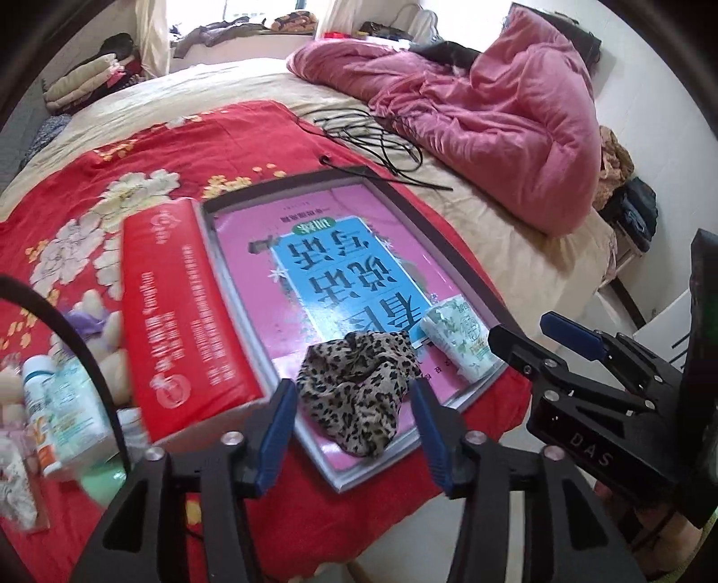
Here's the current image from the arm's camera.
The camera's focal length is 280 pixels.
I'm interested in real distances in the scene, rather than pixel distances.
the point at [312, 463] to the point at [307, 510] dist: 37 mm
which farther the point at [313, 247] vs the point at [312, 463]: the point at [313, 247]
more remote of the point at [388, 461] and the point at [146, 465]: the point at [388, 461]
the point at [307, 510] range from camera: 156 mm
